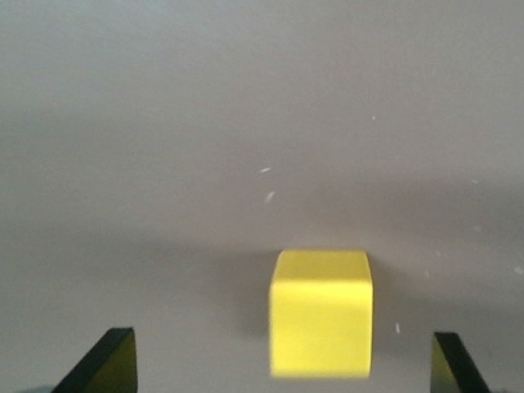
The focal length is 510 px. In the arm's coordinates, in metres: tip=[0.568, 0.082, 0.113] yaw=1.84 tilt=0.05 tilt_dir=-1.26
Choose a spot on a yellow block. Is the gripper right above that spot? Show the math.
Yellow block: pixel (323, 288)
Going straight down, the gripper lands at: (311, 240)
Gap right in the picture ~ 0.008 m
Gap up in the picture ~ -0.008 m
Picture right, in the arm's axes = (cos(yaw), sin(yaw)) = (cos(1.84), sin(1.84)) = (-0.266, 0.964)
Picture up, in the arm's axes = (-sin(yaw), cos(yaw)) = (-0.964, -0.266)
Move = gap right * picture right + gap up * picture up = 0.008 * (-0.266, 0.964) + (-0.008) * (-0.964, -0.266) = (0.006, 0.010) m
Goal = tip + move = (0.568, 0.082) + (0.006, 0.010) = (0.574, 0.092) m
Distance to move = sqrt(0.006**2 + 0.010**2) = 0.012 m
Lined up (within 0.02 m)? 0.012 < 0.02, so yes
